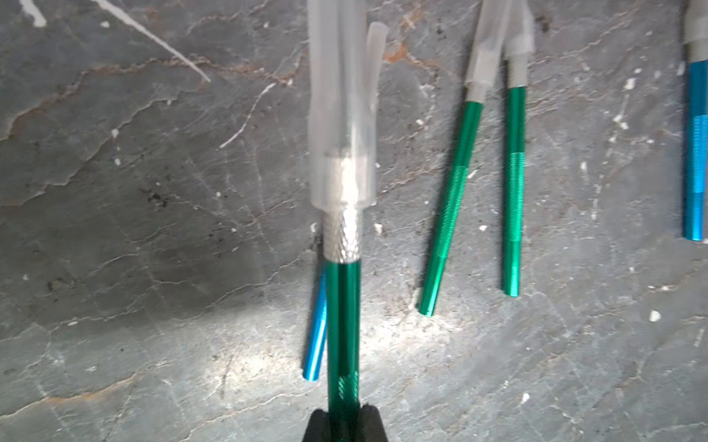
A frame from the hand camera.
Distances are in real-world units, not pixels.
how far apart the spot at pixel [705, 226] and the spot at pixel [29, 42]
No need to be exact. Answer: Going straight from the spot at pixel [705, 226] to the spot at pixel [29, 42] covers 347 millimeters.
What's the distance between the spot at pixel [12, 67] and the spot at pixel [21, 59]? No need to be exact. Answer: Taking depth into account, the spot at pixel [12, 67] and the spot at pixel [21, 59] are 4 millimeters apart.
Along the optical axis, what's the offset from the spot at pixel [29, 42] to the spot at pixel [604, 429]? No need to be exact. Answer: From the viewpoint, the spot at pixel [604, 429] is farther than the spot at pixel [29, 42] by approximately 94 millimeters.
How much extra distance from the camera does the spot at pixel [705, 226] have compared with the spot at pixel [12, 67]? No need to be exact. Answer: From the camera, the spot at pixel [705, 226] is more distant than the spot at pixel [12, 67] by 101 millimeters.
